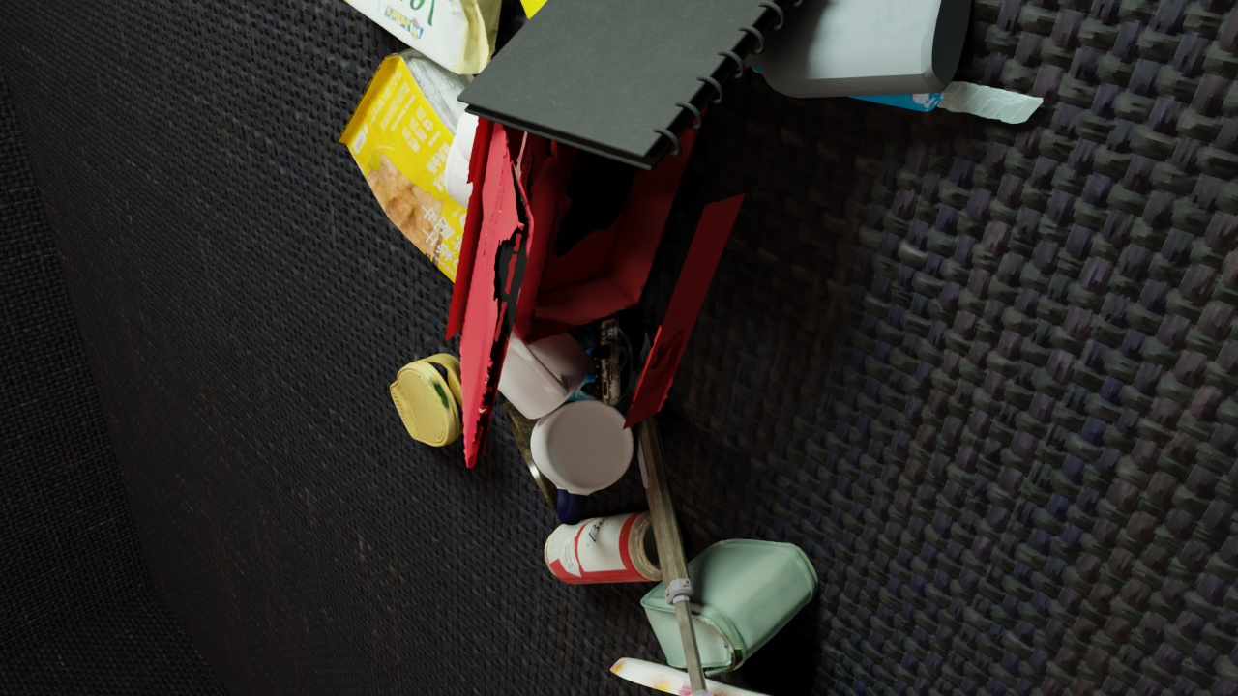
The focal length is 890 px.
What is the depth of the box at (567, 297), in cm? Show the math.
Edge pixels: (481, 118), (481, 454)
Actual span: about 24.1 cm
Span in the image = 454 - 118 = 336 px
Depth = focal length * actual span / span in the image = 890 * 24.1 / 336 = 63.8 cm
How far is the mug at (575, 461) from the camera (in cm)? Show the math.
Edge pixels: (537, 419), (579, 518)
Actual span: about 9.7 cm
Span in the image = sqrt((579 - 537)^2 + (518 - 419)^2) = 108 px
Depth = focal length * actual span / span in the image = 890 * 9.7 / 108 = 79.9 cm
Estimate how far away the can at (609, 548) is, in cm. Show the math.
Edge pixels: (544, 555), (652, 542)
Actual span: about 11.0 cm
Span in the image = sqrt((652 - 544)^2 + (555 - 542)^2) = 109 px
Depth = focal length * actual span / span in the image = 890 * 11.0 / 109 = 89.8 cm
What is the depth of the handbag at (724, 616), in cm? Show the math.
Edge pixels: (663, 652), (802, 549)
Actual span: about 14.7 cm
Span in the image = sqrt((802 - 663)^2 + (652 - 549)^2) = 173 px
Depth = focal length * actual span / span in the image = 890 * 14.7 / 173 = 75.6 cm
